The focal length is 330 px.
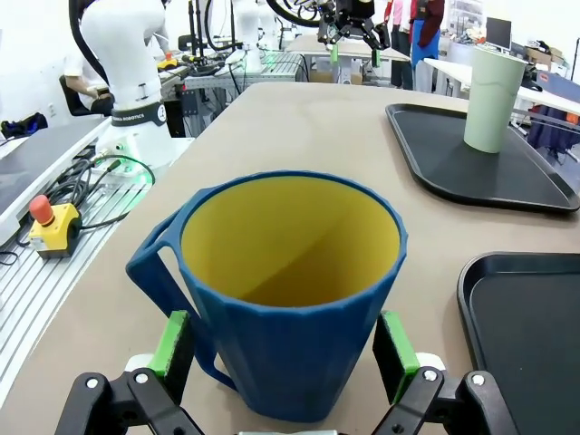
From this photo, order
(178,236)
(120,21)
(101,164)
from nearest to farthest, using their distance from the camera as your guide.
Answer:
(178,236) → (120,21) → (101,164)

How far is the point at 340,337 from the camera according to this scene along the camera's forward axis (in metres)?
0.093

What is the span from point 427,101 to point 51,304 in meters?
0.836

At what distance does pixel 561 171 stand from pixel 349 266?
3.428 meters

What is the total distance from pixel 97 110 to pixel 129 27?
1.898m

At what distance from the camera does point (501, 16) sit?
3.170m

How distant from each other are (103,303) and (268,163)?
0.258 meters

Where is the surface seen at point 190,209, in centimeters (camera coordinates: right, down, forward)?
(-3.6, -0.5, 11.5)

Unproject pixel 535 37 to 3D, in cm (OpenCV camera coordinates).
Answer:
(326.3, -249.9, 294.2)

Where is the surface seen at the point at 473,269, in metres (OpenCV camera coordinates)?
(0.147, 0.036, 0.233)

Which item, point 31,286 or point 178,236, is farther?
point 31,286

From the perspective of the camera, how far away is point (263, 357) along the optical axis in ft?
0.323

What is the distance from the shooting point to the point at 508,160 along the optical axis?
429 millimetres

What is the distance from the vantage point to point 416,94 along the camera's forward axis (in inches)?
28.47

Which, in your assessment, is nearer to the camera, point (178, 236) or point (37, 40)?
point (178, 236)

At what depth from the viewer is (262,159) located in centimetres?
41.5

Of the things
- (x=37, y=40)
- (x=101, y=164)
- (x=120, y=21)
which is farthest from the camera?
(x=37, y=40)

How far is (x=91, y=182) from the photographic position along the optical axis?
60.5 centimetres

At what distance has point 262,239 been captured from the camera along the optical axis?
151mm

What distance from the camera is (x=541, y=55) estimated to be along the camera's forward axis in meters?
2.563

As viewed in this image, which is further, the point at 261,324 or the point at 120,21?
the point at 120,21

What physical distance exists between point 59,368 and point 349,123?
1.686 feet
